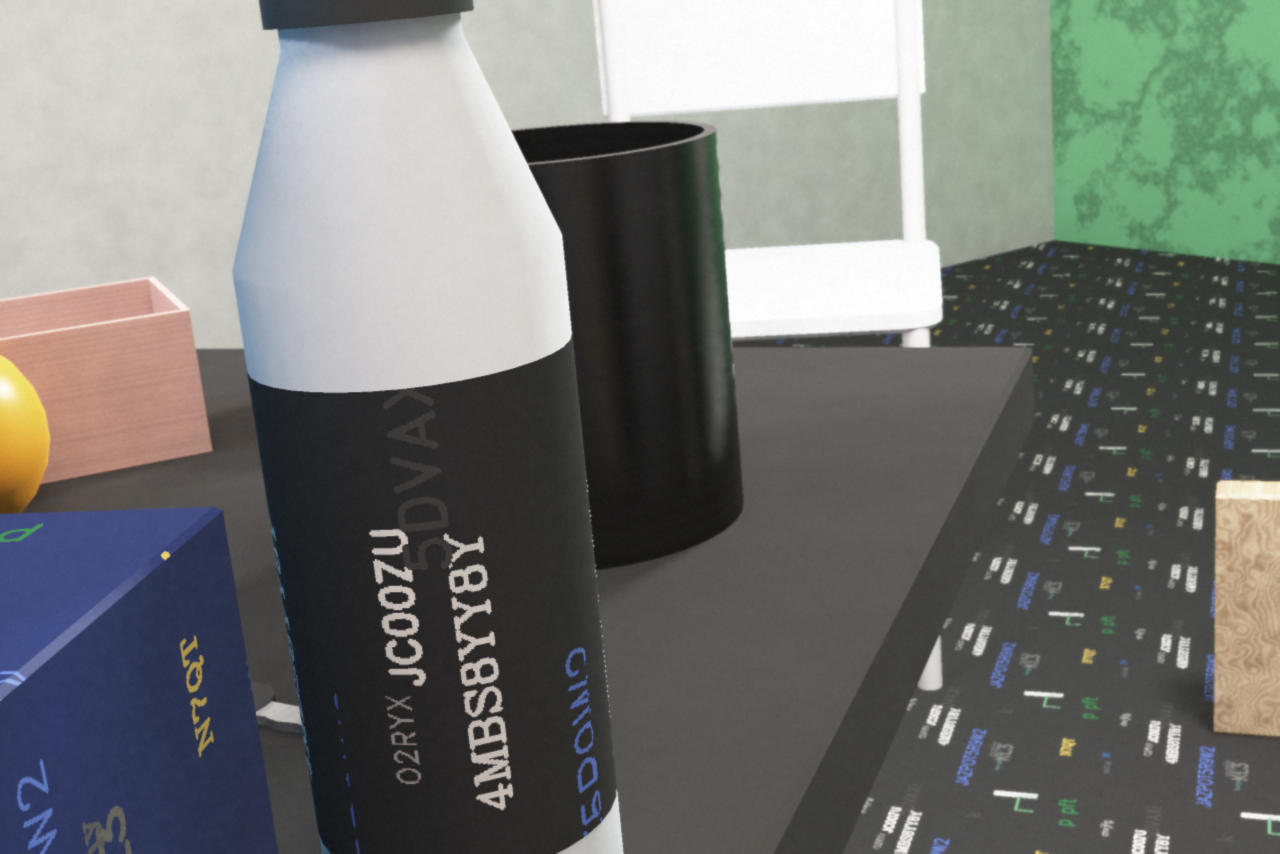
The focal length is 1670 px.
The spot at x=489, y=553 sits 9.4 inches from the camera.
By my estimate, the spot at x=687, y=182 is 15.9 inches from the camera.
The range from the camera to the spot at x=1107, y=73 is 170.2 inches.
In the depth comparison of the spot at x=918, y=269 and the spot at x=69, y=94, the closer one is the spot at x=918, y=269.
The spot at x=329, y=773 lies at roughly 9.9 inches from the camera.
The estimated depth of the spot at x=586, y=323 from the camera is 15.6 inches.
The estimated distance from the spot at x=489, y=553 to the spot at x=586, y=323 is 6.5 inches.
